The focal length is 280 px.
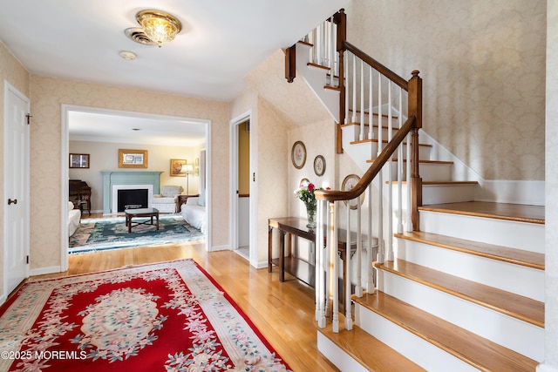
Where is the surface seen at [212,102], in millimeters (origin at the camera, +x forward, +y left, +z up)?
(4629, 1091, 1369)

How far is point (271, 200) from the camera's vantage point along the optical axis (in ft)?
13.0

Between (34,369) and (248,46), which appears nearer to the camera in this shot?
(34,369)

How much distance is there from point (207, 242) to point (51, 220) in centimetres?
204

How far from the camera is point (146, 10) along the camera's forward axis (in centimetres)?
215

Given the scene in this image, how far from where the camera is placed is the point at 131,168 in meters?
9.62

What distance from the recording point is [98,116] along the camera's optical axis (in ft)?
20.1

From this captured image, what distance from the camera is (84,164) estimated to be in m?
8.96

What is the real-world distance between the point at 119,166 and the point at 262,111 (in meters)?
7.58

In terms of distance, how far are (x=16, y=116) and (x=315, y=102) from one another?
321 centimetres

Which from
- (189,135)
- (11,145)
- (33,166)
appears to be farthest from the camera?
(189,135)

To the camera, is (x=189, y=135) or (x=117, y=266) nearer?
(x=117, y=266)

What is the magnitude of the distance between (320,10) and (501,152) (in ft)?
6.72

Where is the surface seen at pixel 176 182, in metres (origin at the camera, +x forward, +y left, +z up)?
(10.47, 3.79, 0.13)

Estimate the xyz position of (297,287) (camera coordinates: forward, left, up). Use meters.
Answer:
(3.10, -0.20, -1.12)

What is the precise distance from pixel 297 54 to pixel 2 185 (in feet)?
10.1

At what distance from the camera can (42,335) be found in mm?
2107

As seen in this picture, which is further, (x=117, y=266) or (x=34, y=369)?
(x=117, y=266)

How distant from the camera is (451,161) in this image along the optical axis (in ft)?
9.62

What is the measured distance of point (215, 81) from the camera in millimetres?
3732

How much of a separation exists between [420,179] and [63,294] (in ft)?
11.7

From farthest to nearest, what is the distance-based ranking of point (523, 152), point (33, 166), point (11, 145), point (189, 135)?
1. point (189, 135)
2. point (33, 166)
3. point (11, 145)
4. point (523, 152)

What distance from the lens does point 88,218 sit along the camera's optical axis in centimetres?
815
